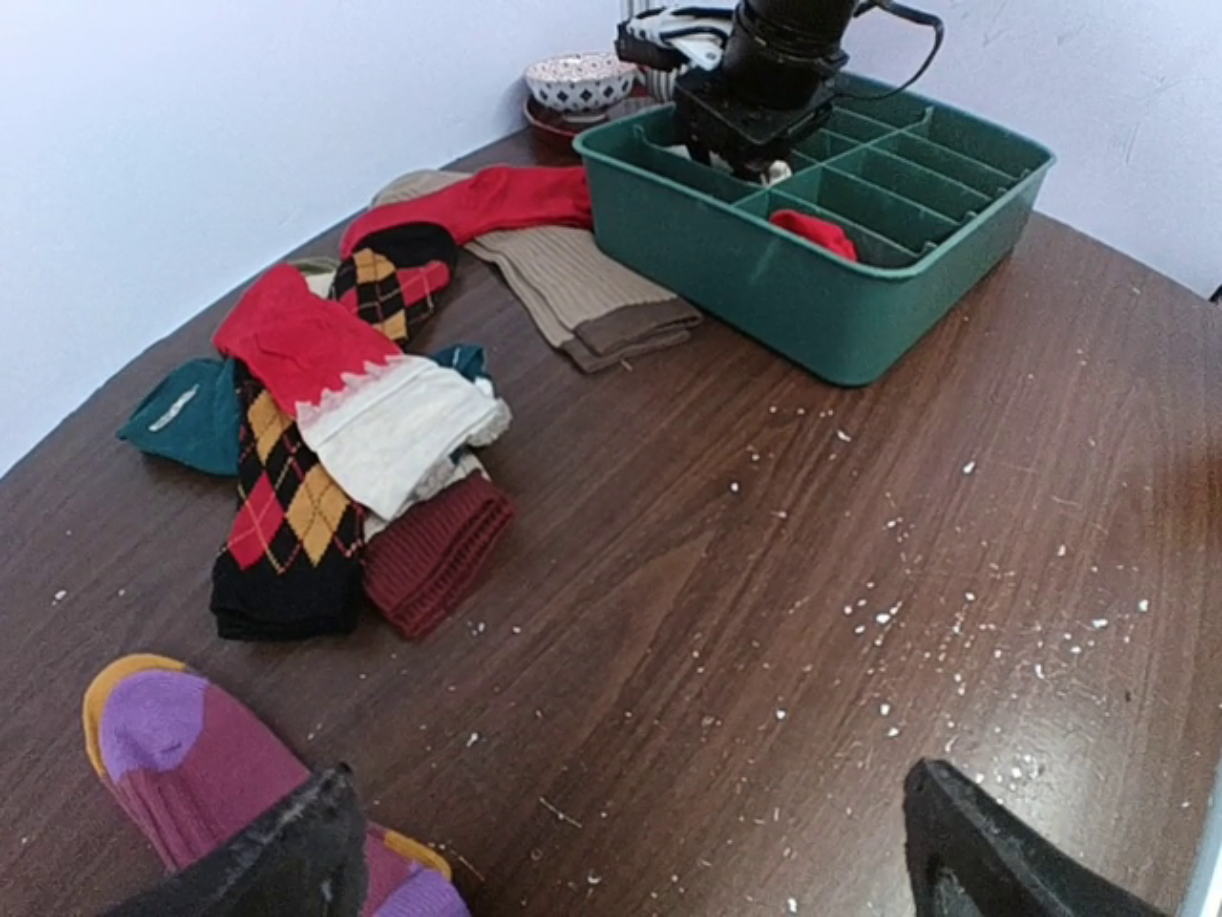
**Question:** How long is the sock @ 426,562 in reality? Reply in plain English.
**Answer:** It measures roughly 0.071 metres.

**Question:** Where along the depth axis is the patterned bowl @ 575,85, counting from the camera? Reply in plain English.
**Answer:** 0.533 metres from the camera.

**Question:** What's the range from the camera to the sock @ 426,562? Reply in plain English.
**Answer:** Maybe 0.258 metres.

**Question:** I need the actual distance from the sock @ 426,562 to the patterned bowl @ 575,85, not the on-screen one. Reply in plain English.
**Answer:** I get 0.493 metres.

